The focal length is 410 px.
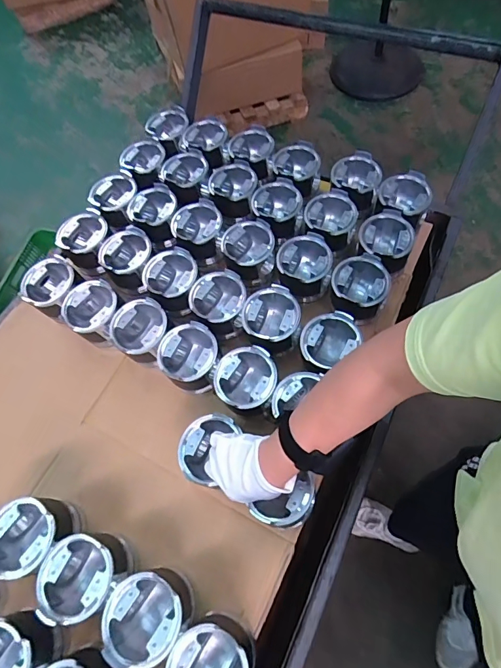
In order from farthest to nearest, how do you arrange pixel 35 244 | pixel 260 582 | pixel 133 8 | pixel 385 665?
pixel 133 8 → pixel 35 244 → pixel 385 665 → pixel 260 582

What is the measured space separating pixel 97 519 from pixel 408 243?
2.235ft

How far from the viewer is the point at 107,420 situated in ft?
2.423

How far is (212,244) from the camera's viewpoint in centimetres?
76.9

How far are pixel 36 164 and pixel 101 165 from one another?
264 millimetres

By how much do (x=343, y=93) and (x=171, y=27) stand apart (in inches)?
31.44

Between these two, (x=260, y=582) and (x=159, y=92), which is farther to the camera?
(x=159, y=92)

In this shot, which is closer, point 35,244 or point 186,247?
point 186,247

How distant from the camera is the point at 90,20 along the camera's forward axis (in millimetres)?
2166

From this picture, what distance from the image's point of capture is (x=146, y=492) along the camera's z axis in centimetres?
68.0

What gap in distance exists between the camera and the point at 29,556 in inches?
22.67

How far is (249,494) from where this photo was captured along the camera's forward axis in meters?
0.528

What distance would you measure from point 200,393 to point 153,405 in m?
0.091

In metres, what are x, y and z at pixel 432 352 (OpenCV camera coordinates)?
(0.138, 0.014, 0.301)

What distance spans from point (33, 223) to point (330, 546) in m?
1.649

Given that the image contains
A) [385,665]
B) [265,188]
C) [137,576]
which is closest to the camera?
[137,576]

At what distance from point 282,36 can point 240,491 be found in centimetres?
161.3

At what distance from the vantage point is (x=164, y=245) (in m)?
0.850

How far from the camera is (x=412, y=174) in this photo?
742 mm

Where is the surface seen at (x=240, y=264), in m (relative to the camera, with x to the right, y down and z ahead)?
(-0.017, -0.125, 0.727)

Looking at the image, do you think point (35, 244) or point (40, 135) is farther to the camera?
point (40, 135)

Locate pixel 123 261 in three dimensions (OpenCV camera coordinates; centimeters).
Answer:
(-24.5, -14.3, 80.2)

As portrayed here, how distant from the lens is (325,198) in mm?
754
